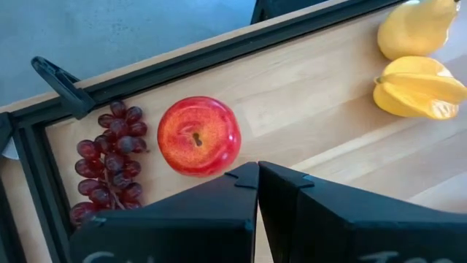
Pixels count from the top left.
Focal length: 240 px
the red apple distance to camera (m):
0.212
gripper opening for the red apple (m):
0.077
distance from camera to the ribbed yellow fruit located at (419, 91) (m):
0.259
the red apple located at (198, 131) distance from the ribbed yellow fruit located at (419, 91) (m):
0.245
